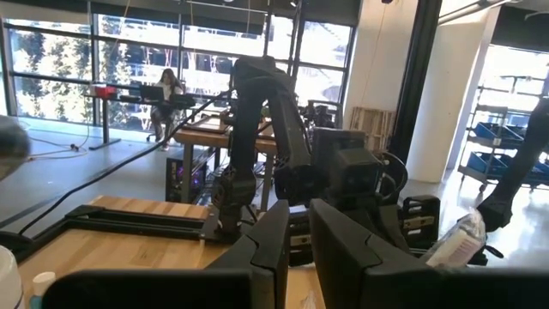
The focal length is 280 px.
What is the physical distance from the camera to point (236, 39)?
152.26 inches

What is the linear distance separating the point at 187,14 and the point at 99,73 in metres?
1.536

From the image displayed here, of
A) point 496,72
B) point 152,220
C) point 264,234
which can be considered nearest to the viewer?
point 264,234

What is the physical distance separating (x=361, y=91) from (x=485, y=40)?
5.534 feet

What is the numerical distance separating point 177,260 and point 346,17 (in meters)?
4.337

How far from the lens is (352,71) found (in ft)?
13.423

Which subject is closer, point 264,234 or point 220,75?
point 264,234

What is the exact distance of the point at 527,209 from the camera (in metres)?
3.708

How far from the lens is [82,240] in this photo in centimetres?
58.7

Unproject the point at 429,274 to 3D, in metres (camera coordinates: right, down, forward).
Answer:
(0.022, 0.017, 0.039)

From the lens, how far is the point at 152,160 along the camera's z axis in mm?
3608

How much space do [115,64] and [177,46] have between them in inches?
37.00

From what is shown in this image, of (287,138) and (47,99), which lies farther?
(47,99)

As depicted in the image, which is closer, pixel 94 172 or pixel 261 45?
pixel 94 172

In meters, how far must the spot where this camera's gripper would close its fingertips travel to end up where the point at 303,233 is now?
0.199

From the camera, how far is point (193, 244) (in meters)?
0.627

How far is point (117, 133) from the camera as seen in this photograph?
13.423 ft

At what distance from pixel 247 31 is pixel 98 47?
7.011 ft

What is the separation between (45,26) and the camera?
383.7 centimetres

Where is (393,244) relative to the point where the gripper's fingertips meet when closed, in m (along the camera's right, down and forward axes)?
(0.105, 0.066, 0.162)

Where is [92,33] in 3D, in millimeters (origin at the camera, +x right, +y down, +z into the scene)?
(-2584, -1729, 3856)

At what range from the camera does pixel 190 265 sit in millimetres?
554

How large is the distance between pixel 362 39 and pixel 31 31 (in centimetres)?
466.5

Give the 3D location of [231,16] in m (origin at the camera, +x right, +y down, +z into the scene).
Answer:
(-0.618, -1.922, 3.785)

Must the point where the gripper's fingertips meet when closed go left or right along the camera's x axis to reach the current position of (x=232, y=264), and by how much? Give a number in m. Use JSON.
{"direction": "left", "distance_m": 0.020}

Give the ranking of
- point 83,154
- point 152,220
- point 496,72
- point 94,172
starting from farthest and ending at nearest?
point 496,72 → point 83,154 → point 94,172 → point 152,220

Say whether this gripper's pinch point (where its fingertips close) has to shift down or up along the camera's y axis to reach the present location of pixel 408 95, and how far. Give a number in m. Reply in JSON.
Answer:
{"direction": "up", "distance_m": 0.146}
